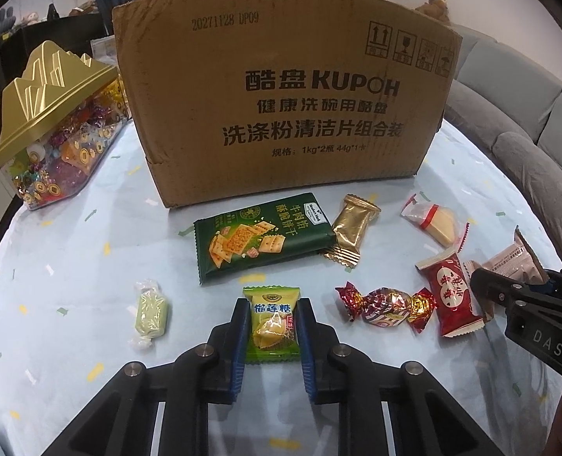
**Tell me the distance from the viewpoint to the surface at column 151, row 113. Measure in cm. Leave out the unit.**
10.9

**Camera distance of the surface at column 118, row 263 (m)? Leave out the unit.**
0.139

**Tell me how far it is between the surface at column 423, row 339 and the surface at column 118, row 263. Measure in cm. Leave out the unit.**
20.5

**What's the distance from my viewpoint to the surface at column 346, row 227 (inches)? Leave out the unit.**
6.1

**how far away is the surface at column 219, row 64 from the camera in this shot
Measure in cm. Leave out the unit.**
10.0

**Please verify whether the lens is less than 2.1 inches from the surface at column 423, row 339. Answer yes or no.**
no

